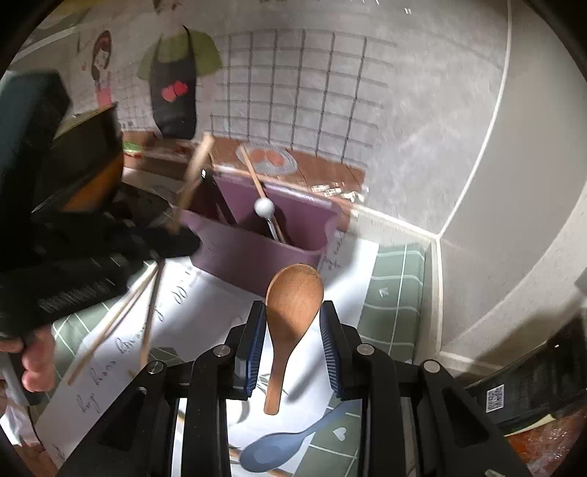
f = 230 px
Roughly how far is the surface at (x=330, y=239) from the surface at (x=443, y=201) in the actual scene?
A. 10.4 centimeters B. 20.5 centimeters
B

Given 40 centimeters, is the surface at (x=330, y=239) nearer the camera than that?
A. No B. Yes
B

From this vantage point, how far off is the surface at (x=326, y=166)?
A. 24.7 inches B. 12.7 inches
B

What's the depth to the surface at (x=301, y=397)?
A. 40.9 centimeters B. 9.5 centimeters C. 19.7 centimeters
C

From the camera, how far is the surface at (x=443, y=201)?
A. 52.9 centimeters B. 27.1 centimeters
B

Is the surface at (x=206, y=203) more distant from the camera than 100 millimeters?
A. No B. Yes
B

